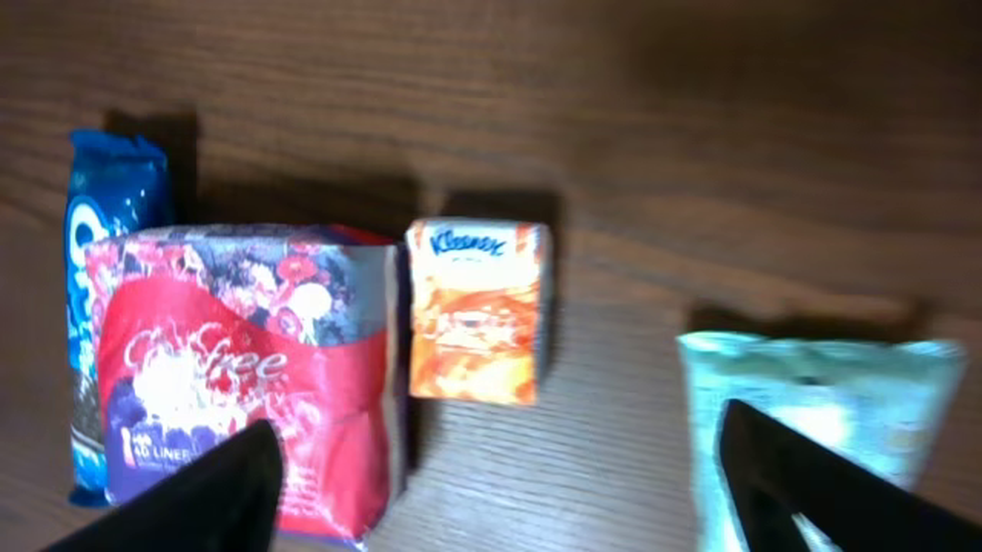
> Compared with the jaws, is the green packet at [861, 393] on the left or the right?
right
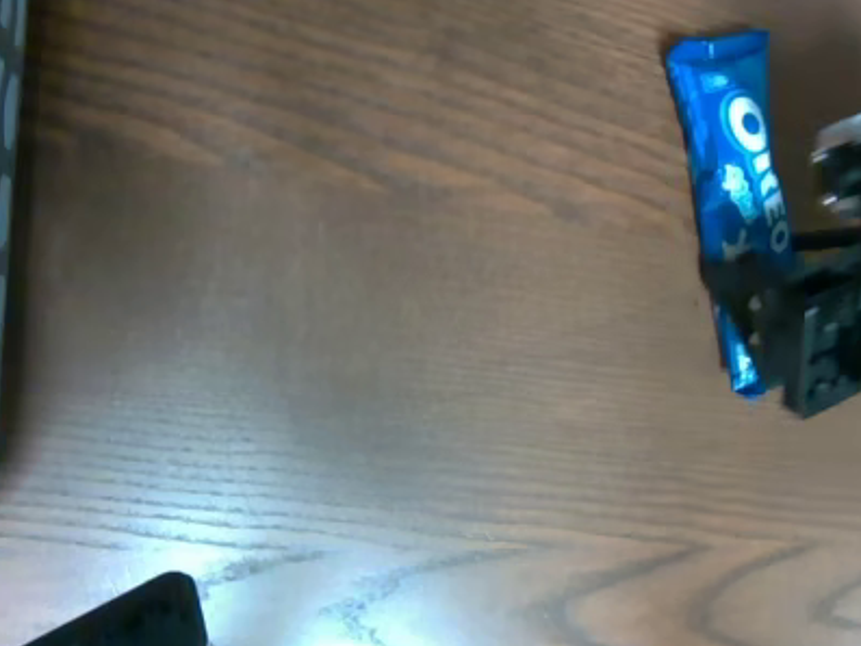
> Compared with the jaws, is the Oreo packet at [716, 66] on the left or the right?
right
